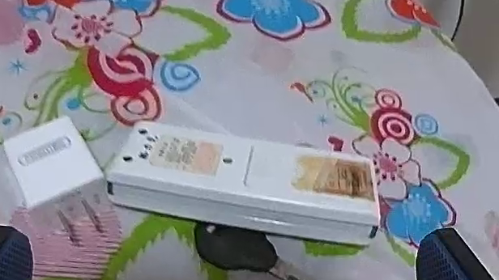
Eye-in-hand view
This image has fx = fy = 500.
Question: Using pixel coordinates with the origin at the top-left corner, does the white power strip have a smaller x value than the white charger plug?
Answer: No.

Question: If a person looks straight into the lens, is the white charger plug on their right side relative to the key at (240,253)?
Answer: Yes.

